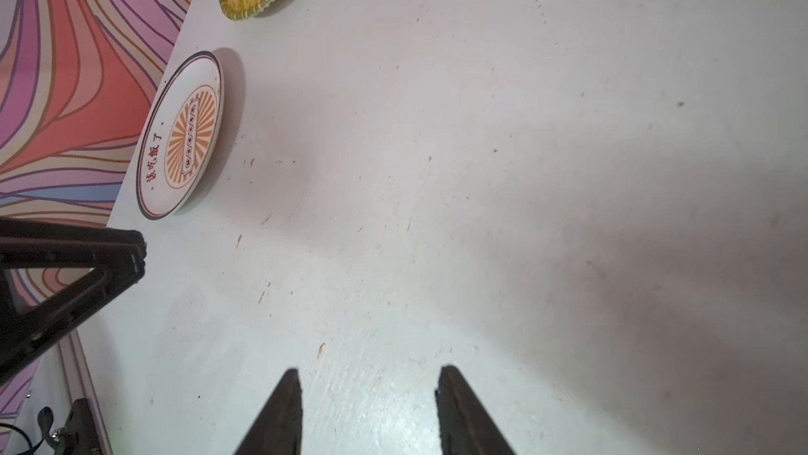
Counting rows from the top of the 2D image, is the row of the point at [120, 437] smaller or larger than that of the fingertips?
larger
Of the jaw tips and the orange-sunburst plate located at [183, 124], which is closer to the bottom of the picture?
the jaw tips
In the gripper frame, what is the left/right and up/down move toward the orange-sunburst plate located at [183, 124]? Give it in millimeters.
left: 221 millimeters, down: 35 millimeters
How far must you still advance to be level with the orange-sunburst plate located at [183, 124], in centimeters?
around 33.3 centimeters
